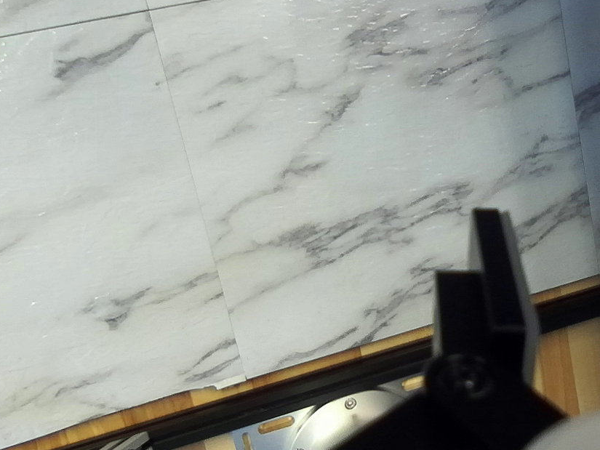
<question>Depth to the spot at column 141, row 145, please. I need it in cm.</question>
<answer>55.0 cm.</answer>
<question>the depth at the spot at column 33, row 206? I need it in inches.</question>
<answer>21.5 in.</answer>
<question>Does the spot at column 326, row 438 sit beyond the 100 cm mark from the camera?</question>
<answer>No.</answer>
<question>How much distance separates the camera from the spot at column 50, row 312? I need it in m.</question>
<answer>0.559 m.</answer>
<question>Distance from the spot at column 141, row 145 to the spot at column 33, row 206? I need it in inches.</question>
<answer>3.2 in.</answer>
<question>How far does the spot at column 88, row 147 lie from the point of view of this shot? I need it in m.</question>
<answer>0.544 m.</answer>
